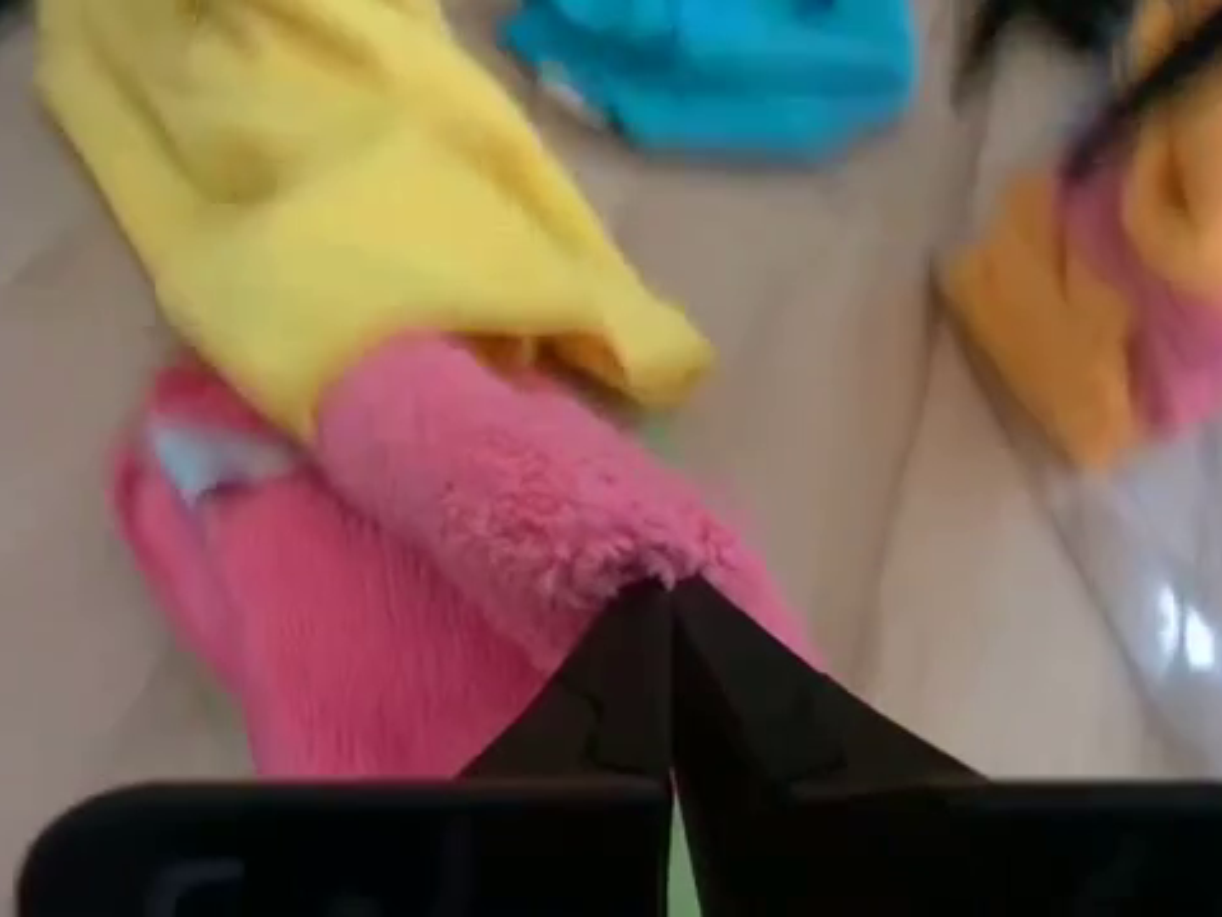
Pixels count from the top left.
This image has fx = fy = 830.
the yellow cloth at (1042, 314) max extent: 97 millimetres.
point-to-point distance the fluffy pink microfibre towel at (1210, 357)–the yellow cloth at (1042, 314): 54 millimetres.
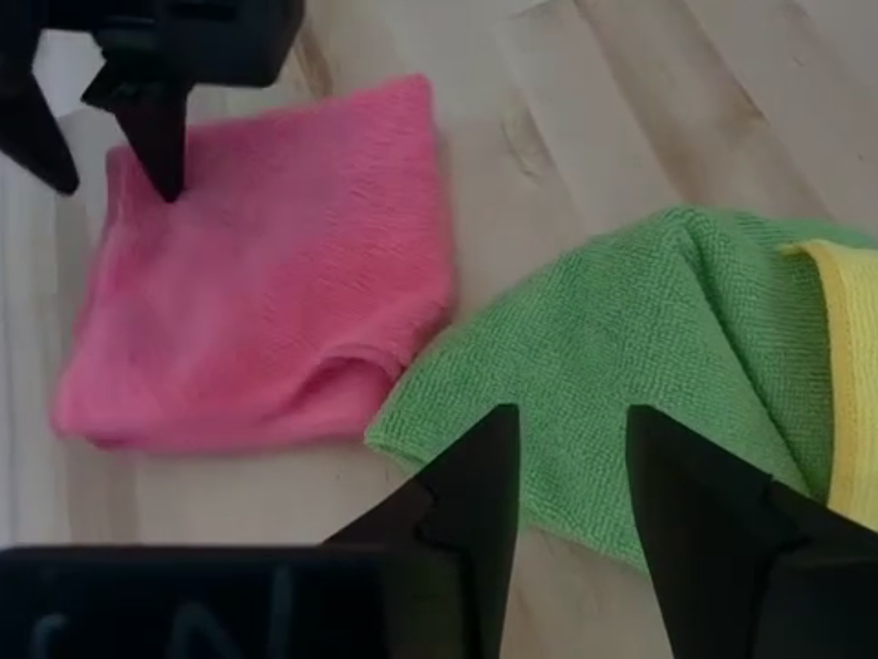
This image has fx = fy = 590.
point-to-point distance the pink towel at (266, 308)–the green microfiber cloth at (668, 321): 155 millimetres.
